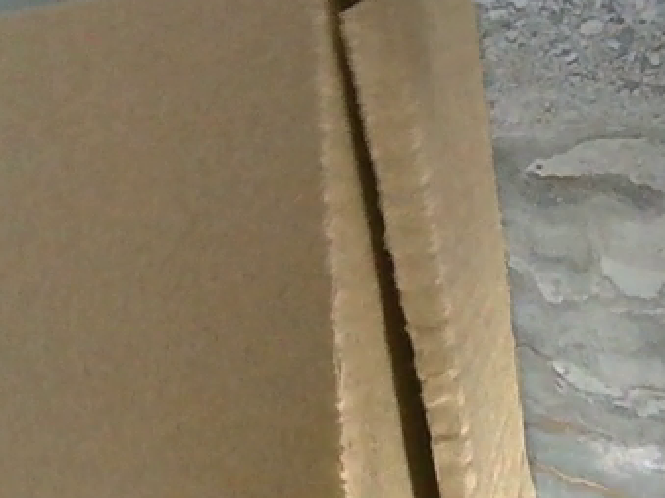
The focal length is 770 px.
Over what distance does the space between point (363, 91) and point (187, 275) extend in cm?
3.2

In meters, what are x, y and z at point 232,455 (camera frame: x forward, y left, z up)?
(0.099, 0.012, -0.026)

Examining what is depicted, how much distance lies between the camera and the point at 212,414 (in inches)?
3.91

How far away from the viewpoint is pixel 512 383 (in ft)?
0.430

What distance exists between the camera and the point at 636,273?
12.1 cm

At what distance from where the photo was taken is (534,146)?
0.404 feet

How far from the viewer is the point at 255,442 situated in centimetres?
9.7

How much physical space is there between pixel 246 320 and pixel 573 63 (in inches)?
2.54

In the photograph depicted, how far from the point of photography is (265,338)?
0.095 meters

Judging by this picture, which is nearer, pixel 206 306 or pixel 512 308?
pixel 206 306

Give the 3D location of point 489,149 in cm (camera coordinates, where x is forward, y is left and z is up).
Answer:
(12.5, -2.6, 1.6)

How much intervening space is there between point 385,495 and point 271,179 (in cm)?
4.2

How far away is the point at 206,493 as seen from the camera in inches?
3.98

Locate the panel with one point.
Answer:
(75, 304)

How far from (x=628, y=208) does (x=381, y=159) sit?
0.163 ft

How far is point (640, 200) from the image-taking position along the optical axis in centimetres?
11.8

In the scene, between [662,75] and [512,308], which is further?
[512,308]

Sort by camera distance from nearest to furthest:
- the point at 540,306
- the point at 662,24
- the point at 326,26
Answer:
the point at 326,26
the point at 662,24
the point at 540,306
